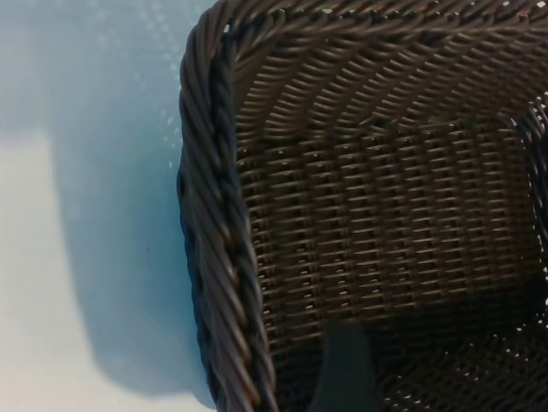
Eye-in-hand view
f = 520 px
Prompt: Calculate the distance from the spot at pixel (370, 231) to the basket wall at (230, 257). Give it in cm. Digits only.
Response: 10.1

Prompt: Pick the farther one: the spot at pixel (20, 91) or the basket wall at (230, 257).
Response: spot at pixel (20, 91)

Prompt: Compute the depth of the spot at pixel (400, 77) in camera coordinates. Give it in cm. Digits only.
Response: 18.4

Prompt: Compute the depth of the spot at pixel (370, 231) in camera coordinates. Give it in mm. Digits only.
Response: 212

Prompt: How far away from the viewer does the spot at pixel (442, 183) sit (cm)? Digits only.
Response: 22.7

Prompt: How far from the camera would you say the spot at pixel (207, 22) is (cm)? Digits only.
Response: 12.8

